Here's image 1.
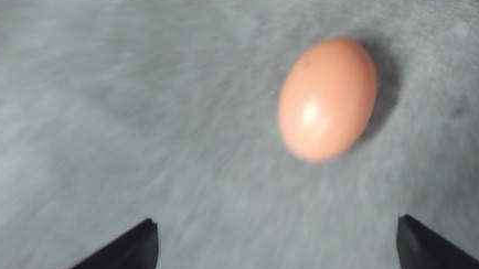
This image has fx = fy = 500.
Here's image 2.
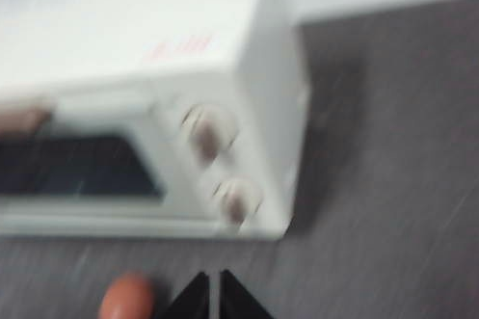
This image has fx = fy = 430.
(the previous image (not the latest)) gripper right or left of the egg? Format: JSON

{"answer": "left"}

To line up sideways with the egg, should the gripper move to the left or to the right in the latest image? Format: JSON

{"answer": "left"}

